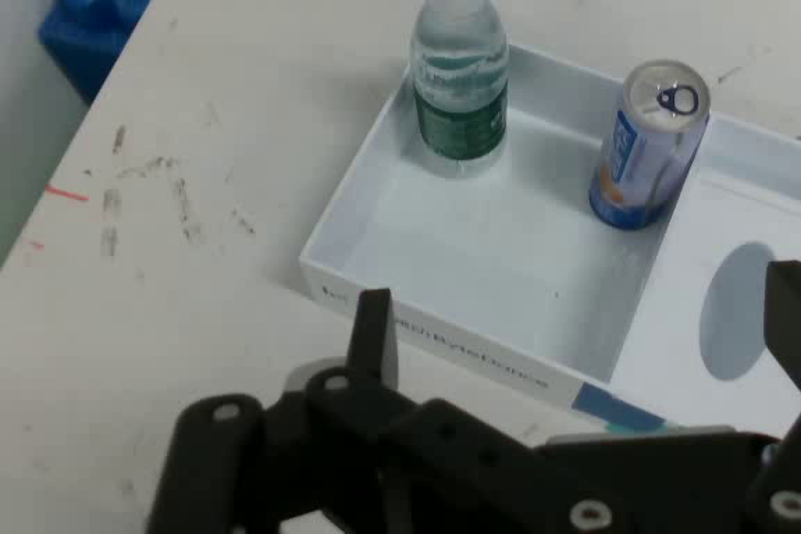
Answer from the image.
A gripper closing on the purple drink can at (x=647, y=150) needs an opening of about 2.1 in.
A straight line from the box at (x=474, y=348) to the purple drink can at (x=647, y=150) would be 6.0 in long.
The distance between the lens and the box at (x=474, y=348) is 19.7 in.
In camera coordinates, the purple drink can at (x=647, y=150) has a depth of 18.9 in.
